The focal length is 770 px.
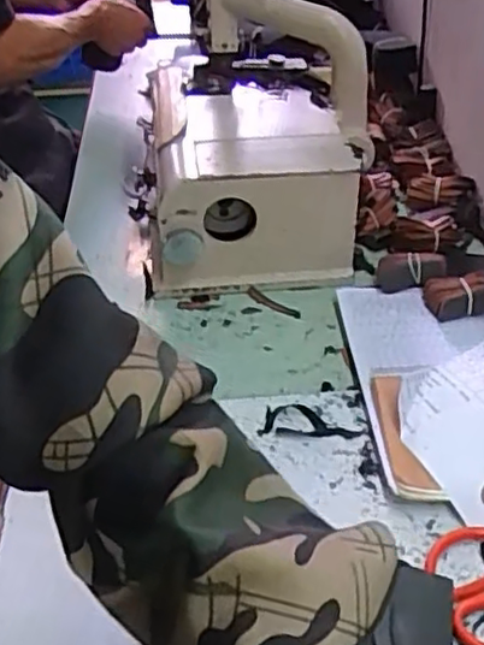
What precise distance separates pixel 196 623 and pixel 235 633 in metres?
0.016

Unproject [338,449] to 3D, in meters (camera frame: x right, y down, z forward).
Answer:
(0.087, 0.114, 0.692)

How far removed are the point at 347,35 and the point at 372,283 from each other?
0.938ft

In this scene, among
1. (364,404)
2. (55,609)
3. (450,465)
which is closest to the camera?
(55,609)

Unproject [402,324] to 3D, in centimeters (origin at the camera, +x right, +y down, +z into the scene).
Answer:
(17.0, 0.2, 81.0)

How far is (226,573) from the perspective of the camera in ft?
0.955

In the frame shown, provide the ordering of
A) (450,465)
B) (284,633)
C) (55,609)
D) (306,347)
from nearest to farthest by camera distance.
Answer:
1. (284,633)
2. (55,609)
3. (450,465)
4. (306,347)

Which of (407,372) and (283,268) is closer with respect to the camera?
(407,372)

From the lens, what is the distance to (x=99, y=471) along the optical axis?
319mm

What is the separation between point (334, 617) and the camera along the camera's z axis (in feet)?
0.943

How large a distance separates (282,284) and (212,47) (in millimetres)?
319

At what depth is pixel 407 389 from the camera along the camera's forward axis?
0.700 m

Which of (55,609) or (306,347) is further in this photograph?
(306,347)

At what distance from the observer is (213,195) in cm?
80.8

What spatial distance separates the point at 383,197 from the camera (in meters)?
0.957

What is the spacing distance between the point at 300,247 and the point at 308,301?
63 mm

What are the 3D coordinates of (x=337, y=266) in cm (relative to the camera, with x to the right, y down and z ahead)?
(11.0, -6.5, 88.0)

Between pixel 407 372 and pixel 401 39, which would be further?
pixel 401 39

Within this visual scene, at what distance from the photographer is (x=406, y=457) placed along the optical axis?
2.194 ft

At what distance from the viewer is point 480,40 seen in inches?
38.78

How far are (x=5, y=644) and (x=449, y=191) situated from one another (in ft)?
2.408

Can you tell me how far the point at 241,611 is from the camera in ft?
0.950

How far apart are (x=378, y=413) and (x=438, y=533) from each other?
0.403ft
